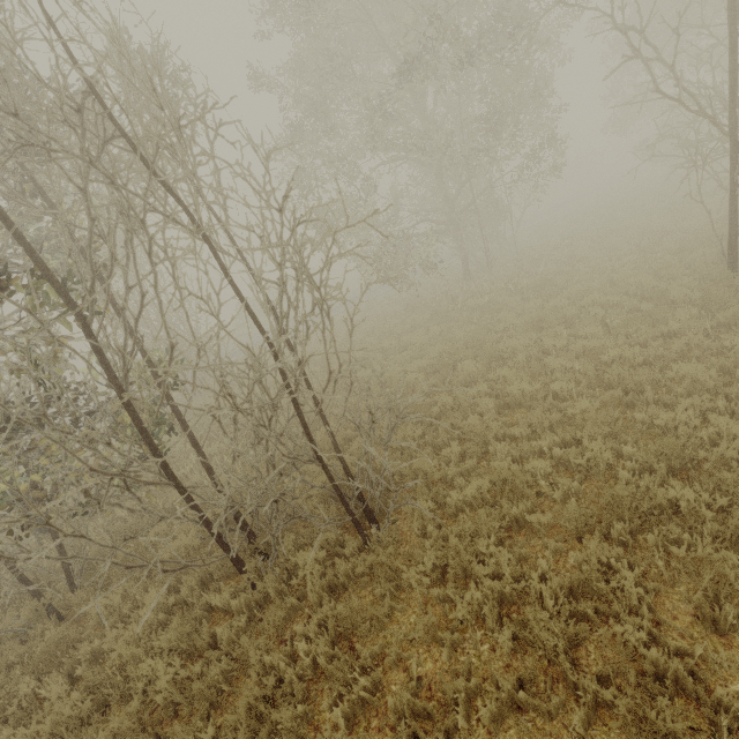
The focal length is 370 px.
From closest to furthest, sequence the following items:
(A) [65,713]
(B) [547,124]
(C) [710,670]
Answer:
(C) [710,670], (A) [65,713], (B) [547,124]

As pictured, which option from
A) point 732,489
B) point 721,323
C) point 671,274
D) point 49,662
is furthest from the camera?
point 671,274

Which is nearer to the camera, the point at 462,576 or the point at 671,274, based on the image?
the point at 462,576

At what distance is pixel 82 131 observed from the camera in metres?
4.16

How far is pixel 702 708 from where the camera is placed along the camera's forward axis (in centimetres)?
288

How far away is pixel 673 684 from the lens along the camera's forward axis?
3121mm

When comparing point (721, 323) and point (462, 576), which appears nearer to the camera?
point (462, 576)

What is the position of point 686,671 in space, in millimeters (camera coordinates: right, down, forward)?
(2736, 2606, 3189)

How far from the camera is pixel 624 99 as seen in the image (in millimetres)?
24672

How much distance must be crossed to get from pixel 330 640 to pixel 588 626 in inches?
113

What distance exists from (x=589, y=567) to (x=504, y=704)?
5.10ft

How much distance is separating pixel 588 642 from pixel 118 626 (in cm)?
653

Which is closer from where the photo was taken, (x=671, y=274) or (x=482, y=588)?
(x=482, y=588)

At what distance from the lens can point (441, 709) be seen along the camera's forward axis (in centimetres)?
348

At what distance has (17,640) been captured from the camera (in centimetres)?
639

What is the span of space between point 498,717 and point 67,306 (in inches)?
246

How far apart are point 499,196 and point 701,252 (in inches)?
386

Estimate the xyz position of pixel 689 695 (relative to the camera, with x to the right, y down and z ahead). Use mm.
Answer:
(2700, 2748, 3113)

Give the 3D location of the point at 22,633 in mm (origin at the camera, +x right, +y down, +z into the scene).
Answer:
(-6269, 4767, 6676)

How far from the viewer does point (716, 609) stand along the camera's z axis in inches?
131

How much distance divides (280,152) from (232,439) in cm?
1533

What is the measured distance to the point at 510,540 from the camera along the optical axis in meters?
4.75

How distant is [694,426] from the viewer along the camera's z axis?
550 cm
